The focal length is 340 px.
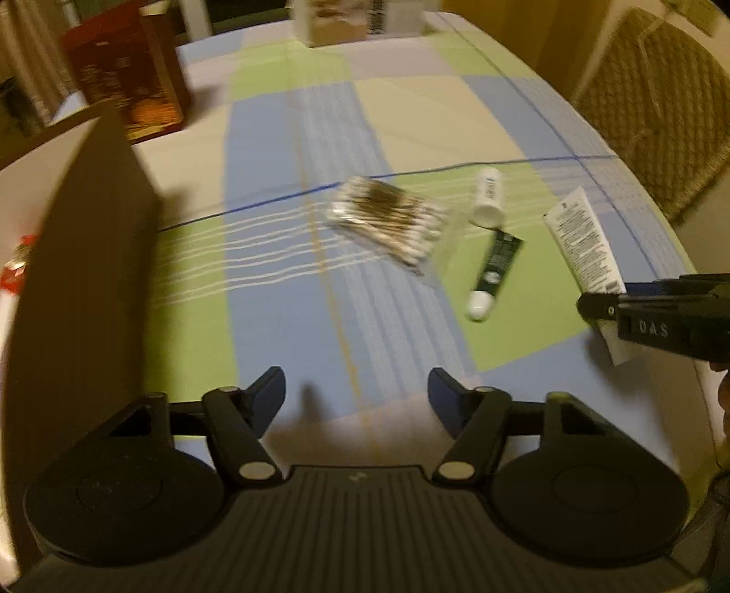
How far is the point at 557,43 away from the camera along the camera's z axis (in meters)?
0.593

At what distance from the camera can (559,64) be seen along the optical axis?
0.660 metres

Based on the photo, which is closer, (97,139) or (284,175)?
(97,139)

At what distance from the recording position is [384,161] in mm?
286

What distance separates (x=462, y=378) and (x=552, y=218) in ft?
0.532

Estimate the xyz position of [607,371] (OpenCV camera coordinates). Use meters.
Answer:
(0.186, 0.060, 0.196)

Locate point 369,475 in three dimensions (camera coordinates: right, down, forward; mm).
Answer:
(2, 35, 57)

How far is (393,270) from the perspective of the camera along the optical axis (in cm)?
23.4

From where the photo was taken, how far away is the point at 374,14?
0.375 m

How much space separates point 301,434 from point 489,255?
175 mm

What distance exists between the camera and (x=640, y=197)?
0.931 ft

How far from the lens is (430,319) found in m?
0.217

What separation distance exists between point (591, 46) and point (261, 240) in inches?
40.81

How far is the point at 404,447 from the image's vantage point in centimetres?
17.9

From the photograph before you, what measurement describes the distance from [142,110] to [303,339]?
305 millimetres

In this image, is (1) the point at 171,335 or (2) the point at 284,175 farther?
(2) the point at 284,175

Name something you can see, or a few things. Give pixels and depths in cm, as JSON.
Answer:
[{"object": "box", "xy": [87, 256], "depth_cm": 14.7}]

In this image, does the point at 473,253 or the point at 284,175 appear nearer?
the point at 473,253
